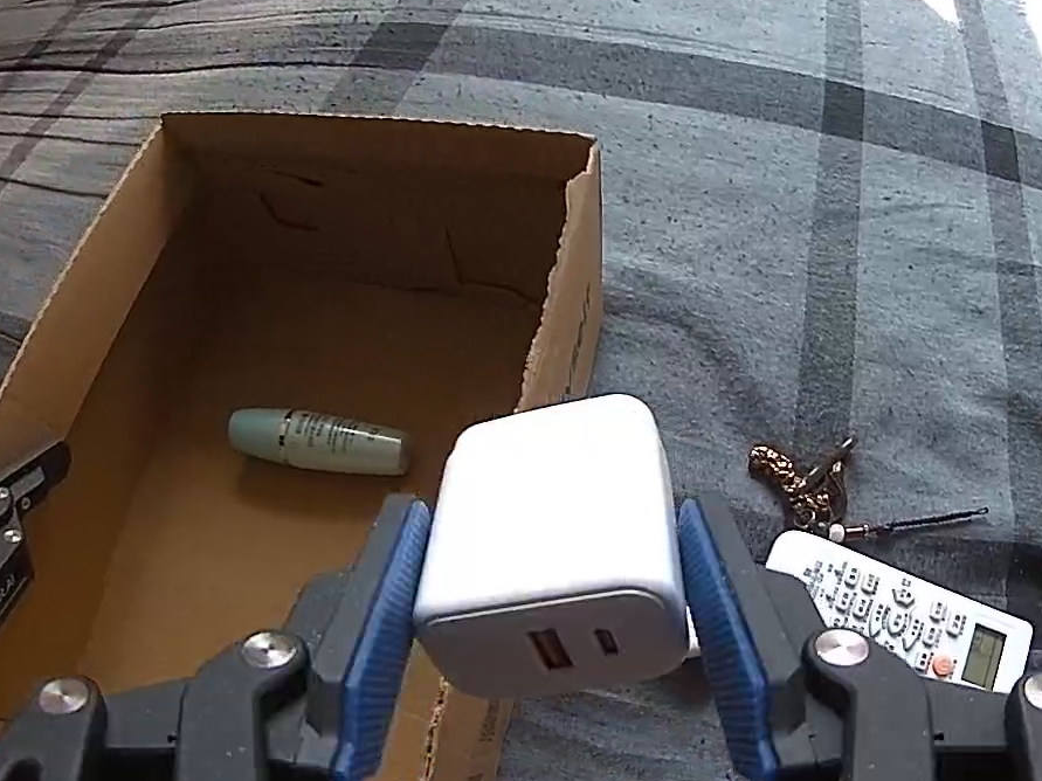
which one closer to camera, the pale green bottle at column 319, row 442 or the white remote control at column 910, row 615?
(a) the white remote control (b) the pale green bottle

(a)

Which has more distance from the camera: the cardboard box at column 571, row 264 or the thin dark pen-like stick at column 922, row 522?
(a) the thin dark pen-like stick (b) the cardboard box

(a)

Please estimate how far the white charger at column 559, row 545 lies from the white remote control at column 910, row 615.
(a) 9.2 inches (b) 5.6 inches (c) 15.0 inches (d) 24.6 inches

(a)

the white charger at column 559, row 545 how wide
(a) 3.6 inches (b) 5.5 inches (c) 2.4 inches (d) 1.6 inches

(d)

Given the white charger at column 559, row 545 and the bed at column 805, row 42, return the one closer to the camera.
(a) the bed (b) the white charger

(b)

